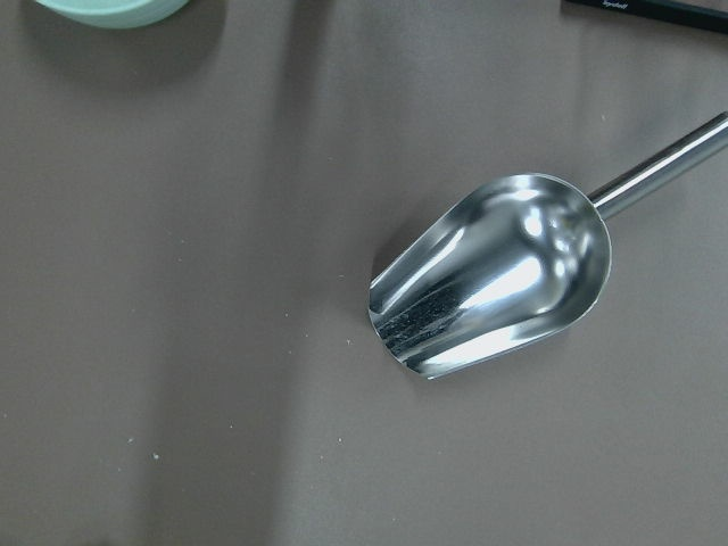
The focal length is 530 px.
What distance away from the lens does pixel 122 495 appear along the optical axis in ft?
1.110

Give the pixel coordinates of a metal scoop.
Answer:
(501, 274)

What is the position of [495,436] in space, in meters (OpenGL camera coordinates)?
(0.085, -0.108, -0.343)

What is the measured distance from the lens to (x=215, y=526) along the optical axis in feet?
1.112

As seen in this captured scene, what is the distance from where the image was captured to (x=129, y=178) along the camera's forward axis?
344 mm

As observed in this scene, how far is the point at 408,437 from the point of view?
34.2 centimetres

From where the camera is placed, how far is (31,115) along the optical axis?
34.3 centimetres

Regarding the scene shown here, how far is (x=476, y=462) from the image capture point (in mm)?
342

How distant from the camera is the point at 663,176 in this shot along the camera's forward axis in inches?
11.95

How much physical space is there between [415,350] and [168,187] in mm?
192

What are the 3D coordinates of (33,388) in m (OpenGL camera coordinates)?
(-0.215, -0.076, -0.339)

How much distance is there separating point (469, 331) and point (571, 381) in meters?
0.078

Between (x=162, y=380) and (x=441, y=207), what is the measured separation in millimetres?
214

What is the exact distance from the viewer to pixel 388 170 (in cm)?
34.6

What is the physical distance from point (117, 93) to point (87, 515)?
275 mm
